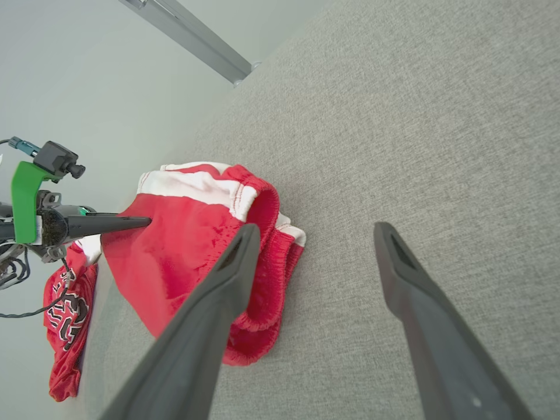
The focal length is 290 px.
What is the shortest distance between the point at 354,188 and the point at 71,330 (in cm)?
51.5

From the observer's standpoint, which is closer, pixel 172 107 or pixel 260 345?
pixel 260 345

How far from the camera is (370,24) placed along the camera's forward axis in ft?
0.75

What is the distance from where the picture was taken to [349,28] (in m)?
0.25

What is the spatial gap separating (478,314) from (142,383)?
5.18 inches

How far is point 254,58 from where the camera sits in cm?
66.4

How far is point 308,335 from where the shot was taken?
0.18m

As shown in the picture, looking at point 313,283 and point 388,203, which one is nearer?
point 388,203

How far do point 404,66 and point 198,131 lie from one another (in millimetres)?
314

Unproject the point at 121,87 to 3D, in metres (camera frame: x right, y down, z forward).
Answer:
(-0.383, -0.299, 0.723)

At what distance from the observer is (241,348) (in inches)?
7.19

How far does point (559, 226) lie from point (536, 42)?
98mm

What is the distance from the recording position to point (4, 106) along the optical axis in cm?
75.7

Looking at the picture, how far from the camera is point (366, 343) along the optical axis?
6.03 inches

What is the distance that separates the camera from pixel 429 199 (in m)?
0.15

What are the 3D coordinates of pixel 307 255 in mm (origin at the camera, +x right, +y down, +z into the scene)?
(20, 32, 198)

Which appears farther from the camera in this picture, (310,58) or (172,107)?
(172,107)
